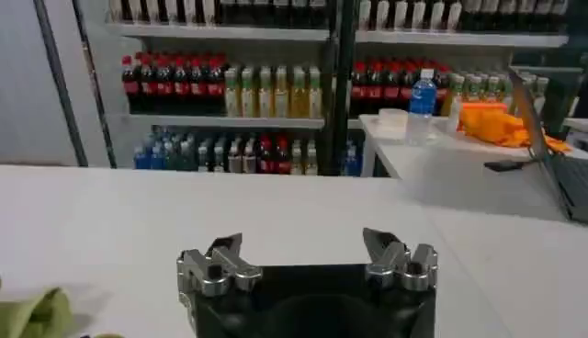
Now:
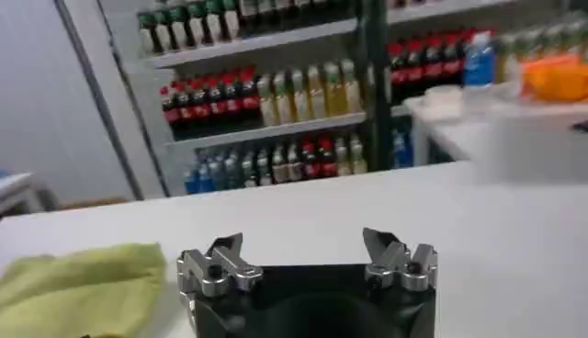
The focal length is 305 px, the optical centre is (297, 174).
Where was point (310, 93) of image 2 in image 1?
[276, 92]
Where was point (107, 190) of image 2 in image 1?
[46, 153]
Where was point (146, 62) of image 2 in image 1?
[111, 27]
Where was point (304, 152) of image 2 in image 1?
[261, 148]
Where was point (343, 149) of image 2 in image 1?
[298, 151]
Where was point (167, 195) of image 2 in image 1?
[114, 167]
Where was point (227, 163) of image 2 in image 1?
[183, 145]
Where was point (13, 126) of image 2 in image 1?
out of view
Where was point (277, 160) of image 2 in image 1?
[233, 151]
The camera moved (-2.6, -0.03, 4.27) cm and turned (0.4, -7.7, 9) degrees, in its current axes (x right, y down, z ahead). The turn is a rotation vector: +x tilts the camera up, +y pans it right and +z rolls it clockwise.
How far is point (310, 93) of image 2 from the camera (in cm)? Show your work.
In image 1: (276, 92)
Lens distortion: small
Without the rotation = (276, 92) rotated by (-0.4, 7.7, -9) degrees = (305, 96)
Shift in x = 305 - 310 = -5 px, too small to triangulate
Depth by eye: about 124.9 cm
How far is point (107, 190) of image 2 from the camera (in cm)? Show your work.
In image 1: (46, 153)
Lens distortion: small
Without the rotation = (46, 153) rotated by (-0.4, 7.7, -9) degrees = (108, 190)
Shift in x = 108 - 107 = 1 px, too small to triangulate
Depth by eye: about 218.1 cm
